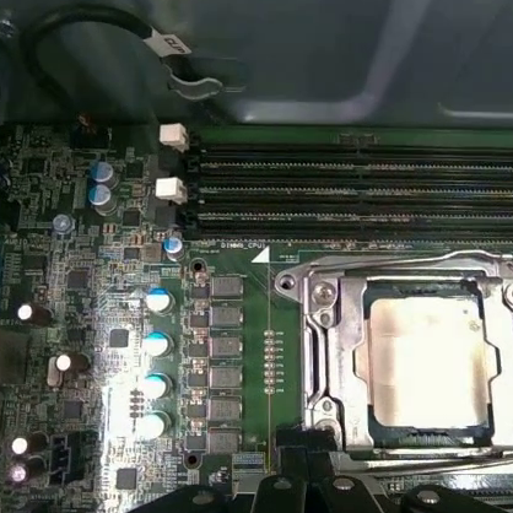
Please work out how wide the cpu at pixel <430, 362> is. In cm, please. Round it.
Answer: 4 centimeters
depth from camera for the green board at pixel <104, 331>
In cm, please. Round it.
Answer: 17 centimeters
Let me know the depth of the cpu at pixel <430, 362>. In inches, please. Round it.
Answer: 7 inches
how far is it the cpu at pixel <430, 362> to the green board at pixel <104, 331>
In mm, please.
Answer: 114 millimeters
